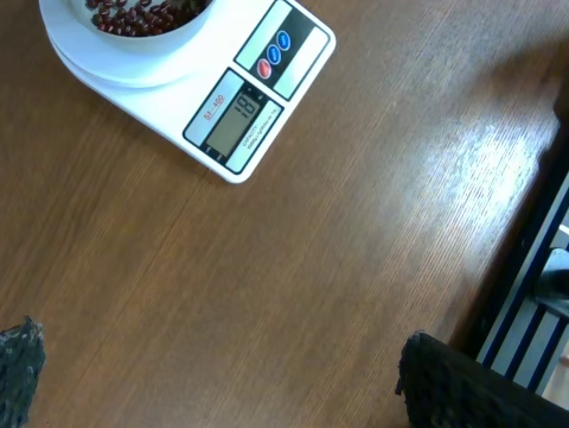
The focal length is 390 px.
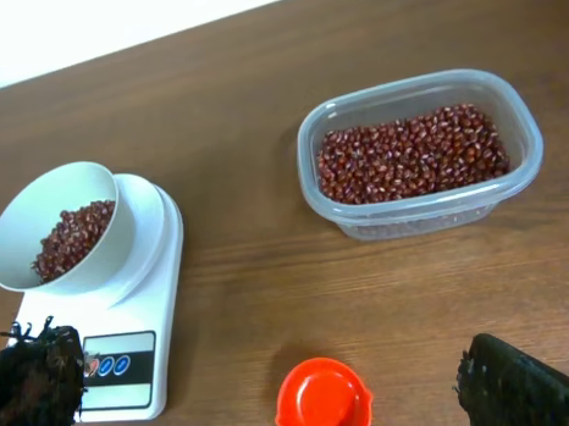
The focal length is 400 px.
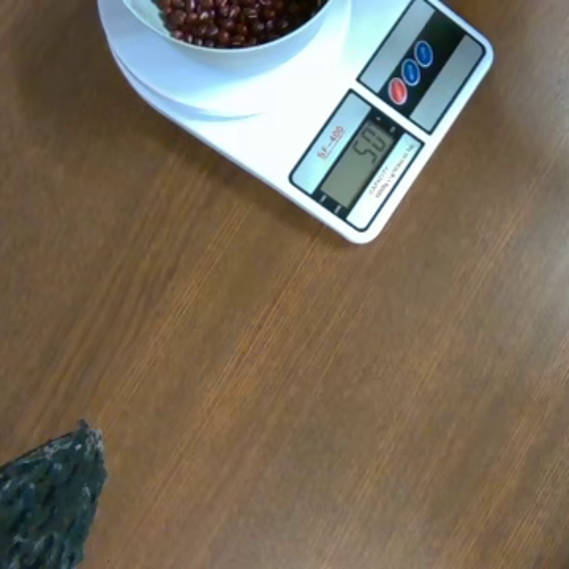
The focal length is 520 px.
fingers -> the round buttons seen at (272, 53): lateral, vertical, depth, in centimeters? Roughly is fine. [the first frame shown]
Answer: right 4 cm / up 5 cm / forward 27 cm
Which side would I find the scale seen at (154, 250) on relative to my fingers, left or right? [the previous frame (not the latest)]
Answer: left
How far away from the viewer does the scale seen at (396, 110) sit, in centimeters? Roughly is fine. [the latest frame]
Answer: 31 cm
